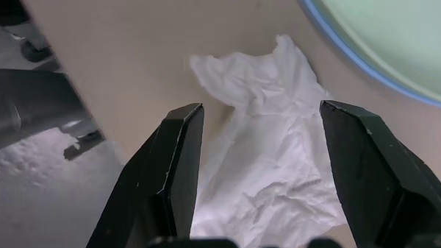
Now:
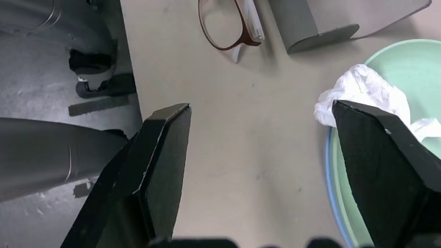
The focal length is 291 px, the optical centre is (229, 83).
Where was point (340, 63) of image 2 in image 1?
out of view
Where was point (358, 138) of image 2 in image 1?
on the gripper
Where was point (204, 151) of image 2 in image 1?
out of view
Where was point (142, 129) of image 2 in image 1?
on the gripper
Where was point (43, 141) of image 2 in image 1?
out of view
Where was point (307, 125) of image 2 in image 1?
out of view
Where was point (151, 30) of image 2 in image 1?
out of view
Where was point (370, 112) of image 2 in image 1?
on the gripper
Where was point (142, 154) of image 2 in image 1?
on the gripper
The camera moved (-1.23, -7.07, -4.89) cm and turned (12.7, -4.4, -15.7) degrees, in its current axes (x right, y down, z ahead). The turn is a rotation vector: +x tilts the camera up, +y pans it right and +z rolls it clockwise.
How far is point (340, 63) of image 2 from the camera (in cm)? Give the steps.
In image 1: out of view, so can't triangulate
Depth by eye ≈ 23.9 cm
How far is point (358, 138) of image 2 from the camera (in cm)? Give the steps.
In image 1: it moves with the camera, so can't triangulate
Depth by eye ≈ 8.5 cm
